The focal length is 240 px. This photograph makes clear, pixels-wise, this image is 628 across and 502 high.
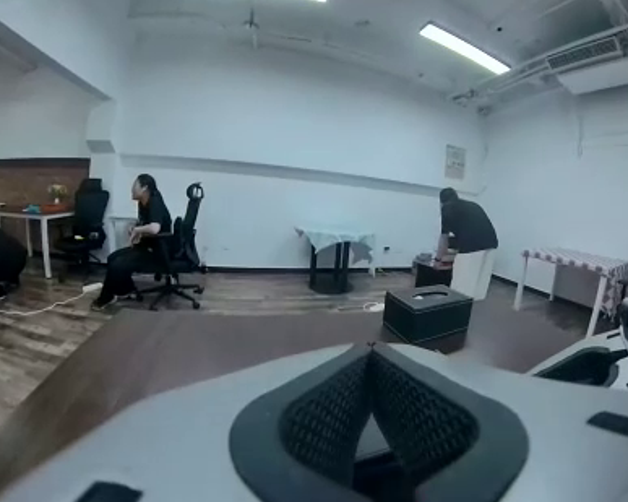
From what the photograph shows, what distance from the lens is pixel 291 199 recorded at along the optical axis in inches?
138.35

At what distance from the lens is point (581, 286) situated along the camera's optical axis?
215.8 centimetres

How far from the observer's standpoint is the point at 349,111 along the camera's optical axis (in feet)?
10.684

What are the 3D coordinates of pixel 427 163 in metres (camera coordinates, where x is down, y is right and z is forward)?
(-1.463, 1.870, 3.620)

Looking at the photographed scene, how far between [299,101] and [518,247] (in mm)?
4178

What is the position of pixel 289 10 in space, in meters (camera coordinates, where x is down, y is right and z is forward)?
(-2.894, -0.460, 2.235)

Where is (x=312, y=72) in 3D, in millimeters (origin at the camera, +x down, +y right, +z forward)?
(-2559, -126, 3037)

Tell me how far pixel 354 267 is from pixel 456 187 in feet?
7.718

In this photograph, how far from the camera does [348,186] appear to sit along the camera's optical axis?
3.579m

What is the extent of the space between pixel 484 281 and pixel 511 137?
3.054m

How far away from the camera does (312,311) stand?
259.6 centimetres

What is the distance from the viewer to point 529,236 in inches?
116.27

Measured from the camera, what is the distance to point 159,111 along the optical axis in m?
2.919

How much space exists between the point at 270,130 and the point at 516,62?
3.870m

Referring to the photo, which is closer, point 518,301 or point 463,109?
point 518,301

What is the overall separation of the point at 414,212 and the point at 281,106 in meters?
2.682

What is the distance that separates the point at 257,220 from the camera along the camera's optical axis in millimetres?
3520

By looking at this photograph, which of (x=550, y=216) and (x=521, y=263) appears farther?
(x=521, y=263)

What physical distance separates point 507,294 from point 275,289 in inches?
129.60

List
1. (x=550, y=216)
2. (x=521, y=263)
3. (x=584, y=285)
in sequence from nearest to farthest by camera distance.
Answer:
1. (x=584, y=285)
2. (x=550, y=216)
3. (x=521, y=263)

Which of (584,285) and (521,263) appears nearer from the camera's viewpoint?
(584,285)

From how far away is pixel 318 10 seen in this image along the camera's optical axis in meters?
2.200

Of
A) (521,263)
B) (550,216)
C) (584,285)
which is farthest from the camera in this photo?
(521,263)
